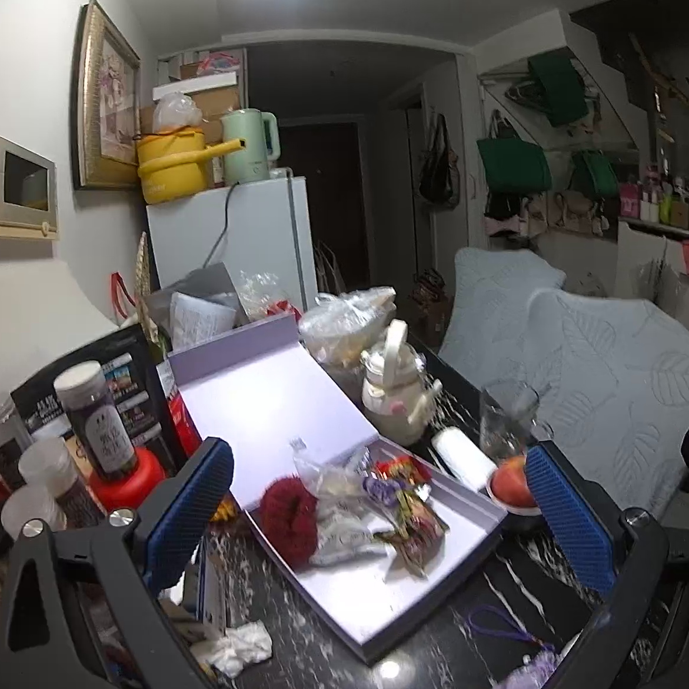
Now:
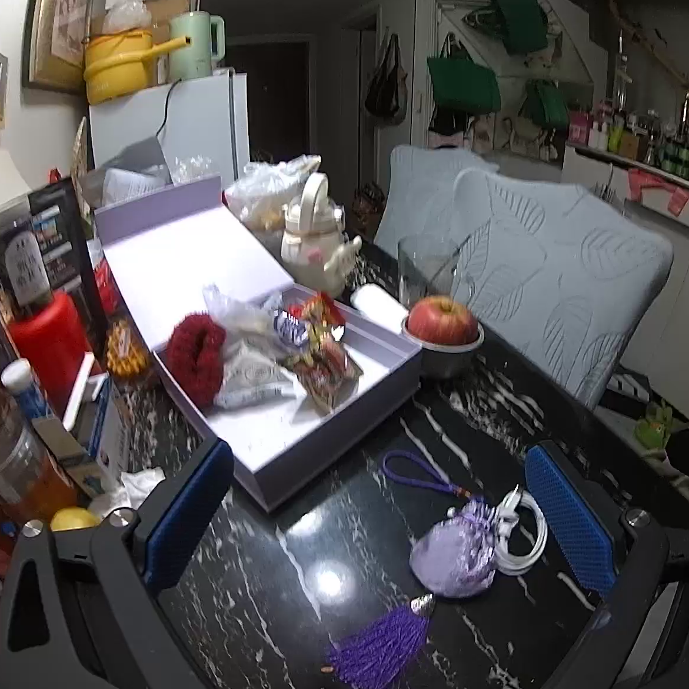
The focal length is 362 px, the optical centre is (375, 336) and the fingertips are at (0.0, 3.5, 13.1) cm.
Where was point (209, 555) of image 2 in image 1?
out of view
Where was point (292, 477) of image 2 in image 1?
[390, 636]
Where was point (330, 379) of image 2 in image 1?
[422, 545]
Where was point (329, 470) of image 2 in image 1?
[420, 625]
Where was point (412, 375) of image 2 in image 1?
[495, 533]
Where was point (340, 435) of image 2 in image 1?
[432, 598]
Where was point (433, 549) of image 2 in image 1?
out of view
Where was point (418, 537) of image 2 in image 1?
[497, 680]
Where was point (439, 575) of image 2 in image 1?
out of view
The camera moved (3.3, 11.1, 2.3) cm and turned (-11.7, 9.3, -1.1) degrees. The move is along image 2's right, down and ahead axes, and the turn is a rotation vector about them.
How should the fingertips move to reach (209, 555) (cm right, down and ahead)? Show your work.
Match in image 1: out of view, so can't triangulate
Estimated depth ≈ 23.4 cm
Right of the camera ≈ -13.7 cm
Down from the camera ≈ 18.0 cm
Offset = (right, down, depth) − fingertips = (-13.7, 18.0, 23.4) − (0.0, 3.5, 13.1) = (-13.7, 14.5, 10.3) cm
Would closing now pinch that exact spot? no
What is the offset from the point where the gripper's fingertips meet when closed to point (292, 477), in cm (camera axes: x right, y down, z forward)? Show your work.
Match in image 1: (390, 636)
Lens distortion: too large to triangulate
Estimated depth ≈ 28.6 cm
Right of the camera ≈ -7.1 cm
Down from the camera ≈ 12.0 cm
Offset = (right, down, depth) − fingertips = (-7.1, 12.0, 28.6) − (0.0, 3.5, 13.1) = (-7.1, 8.5, 15.5) cm
Would closing now pinch that exact spot? no
